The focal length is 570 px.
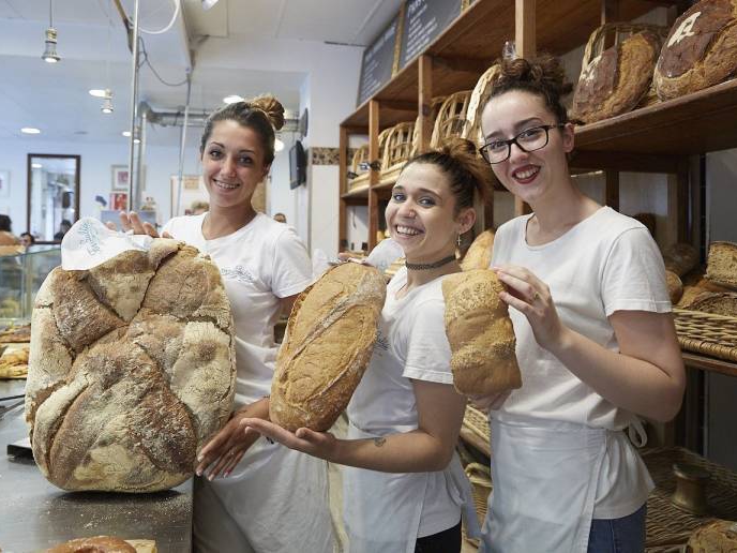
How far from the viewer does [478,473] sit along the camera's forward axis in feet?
8.16

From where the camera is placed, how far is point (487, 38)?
2613 millimetres

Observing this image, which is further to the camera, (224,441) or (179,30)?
(179,30)

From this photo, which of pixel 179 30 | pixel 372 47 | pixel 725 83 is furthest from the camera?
pixel 372 47

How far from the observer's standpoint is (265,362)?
149 cm

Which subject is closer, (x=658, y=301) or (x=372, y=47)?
(x=658, y=301)

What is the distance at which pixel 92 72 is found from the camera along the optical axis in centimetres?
554

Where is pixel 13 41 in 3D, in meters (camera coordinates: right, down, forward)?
(-2.93, -1.94, 4.71)

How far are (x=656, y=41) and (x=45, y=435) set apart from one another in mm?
1780

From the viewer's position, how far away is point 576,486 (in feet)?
3.78

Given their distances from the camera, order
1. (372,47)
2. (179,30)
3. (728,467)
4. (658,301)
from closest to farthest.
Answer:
(658,301)
(728,467)
(179,30)
(372,47)

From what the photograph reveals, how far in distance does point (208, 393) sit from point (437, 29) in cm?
304

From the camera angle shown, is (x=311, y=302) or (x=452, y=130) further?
(x=452, y=130)

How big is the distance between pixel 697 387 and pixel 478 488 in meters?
0.93

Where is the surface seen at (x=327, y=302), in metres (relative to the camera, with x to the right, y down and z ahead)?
(-0.08, 0.05, 1.11)

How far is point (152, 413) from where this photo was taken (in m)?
1.18

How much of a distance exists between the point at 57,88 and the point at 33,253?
172 inches

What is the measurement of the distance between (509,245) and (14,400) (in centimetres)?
161

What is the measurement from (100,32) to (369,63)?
7.21 ft

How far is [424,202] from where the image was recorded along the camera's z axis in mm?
1243

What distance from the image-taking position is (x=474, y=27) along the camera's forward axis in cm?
248

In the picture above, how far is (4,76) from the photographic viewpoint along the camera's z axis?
574 cm

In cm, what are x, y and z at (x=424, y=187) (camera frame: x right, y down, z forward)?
(12, -19, 124)
